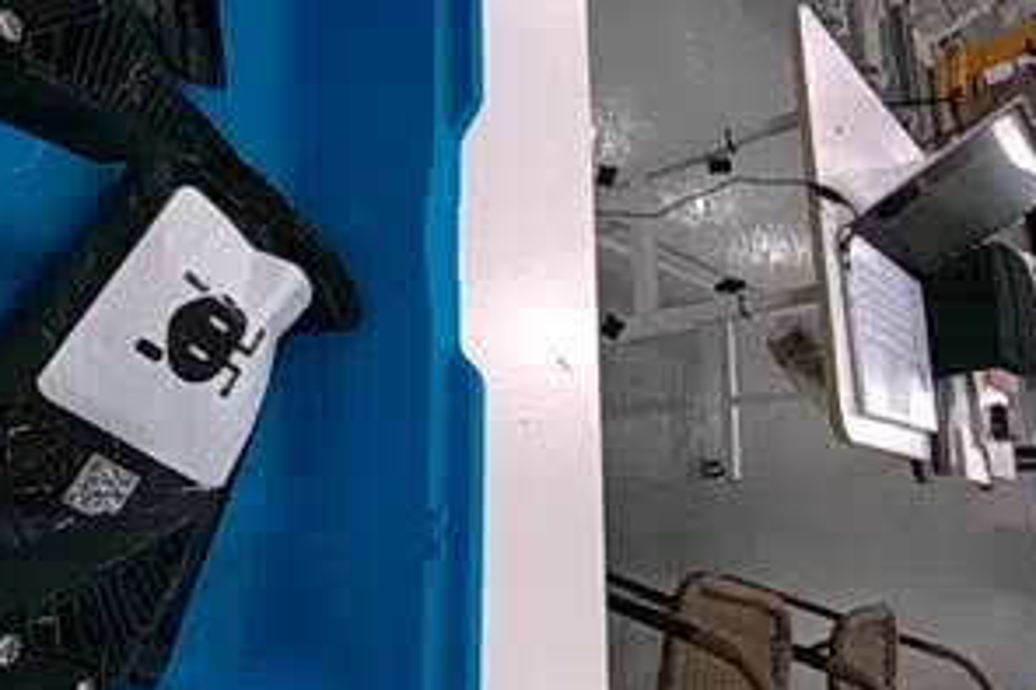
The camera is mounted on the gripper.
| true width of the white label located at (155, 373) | 2.0 inches. |
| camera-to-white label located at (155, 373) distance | 7.9 inches. |
